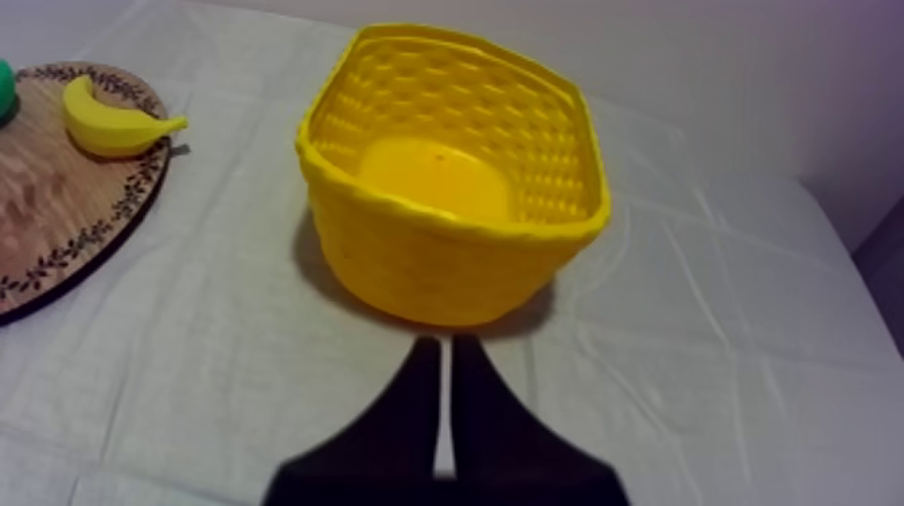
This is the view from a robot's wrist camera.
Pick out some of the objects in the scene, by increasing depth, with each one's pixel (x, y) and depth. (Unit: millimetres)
1. round wooden board: [65, 209], 283 mm
2. yellow banana: [101, 129], 300 mm
3. yellow basket: [449, 175], 430 mm

